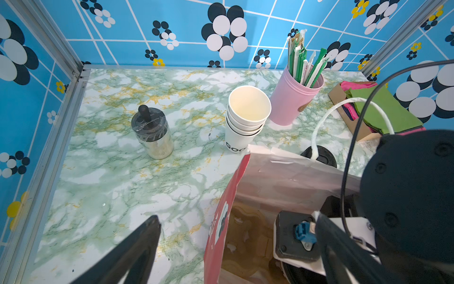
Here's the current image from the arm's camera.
If a scanner bar swept this photo starting at its right side, which would it pass over sooner, the lid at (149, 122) or the white cup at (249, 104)?
=> the white cup
If a grasp were aimed at the exact centre of this view, on which side of the lid would the gripper close, right or left?
=> right
